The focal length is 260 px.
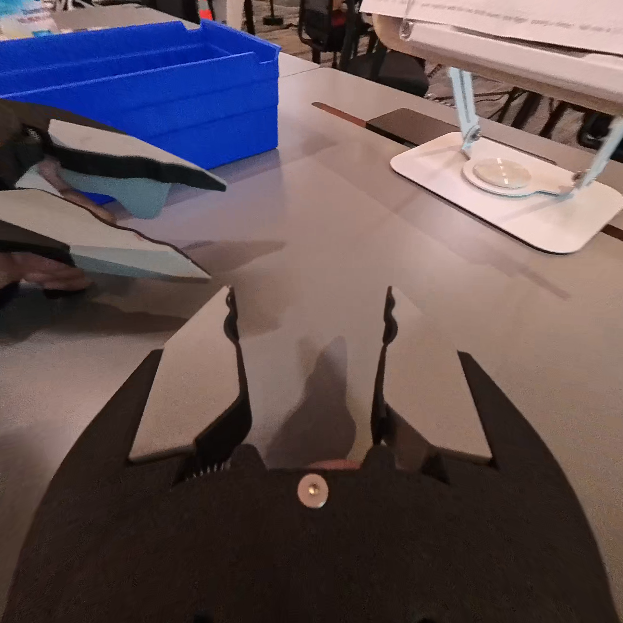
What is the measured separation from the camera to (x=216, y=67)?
26.1 centimetres

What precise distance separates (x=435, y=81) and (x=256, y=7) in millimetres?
4097

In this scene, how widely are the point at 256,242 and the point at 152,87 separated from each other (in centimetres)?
17.0

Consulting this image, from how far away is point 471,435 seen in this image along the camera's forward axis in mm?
64

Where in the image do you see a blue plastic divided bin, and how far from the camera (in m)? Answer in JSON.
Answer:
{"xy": [168, 101], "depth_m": 0.258}

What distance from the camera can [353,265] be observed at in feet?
0.785

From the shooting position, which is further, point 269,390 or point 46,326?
point 46,326

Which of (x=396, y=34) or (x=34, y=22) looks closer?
(x=396, y=34)

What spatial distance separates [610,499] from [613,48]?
0.254 m

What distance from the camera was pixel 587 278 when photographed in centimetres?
22.9

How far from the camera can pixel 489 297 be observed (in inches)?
8.57

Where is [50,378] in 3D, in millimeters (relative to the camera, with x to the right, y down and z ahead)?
(-178, 46, 178)

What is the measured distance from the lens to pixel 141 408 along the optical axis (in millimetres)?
69

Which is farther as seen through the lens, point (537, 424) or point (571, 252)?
point (571, 252)

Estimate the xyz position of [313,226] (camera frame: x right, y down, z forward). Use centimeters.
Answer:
(0.3, -8.8, 27.1)

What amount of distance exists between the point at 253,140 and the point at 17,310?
0.992 ft

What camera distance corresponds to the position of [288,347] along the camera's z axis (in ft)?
0.631

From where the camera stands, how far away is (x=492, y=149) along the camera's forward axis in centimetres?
35.5
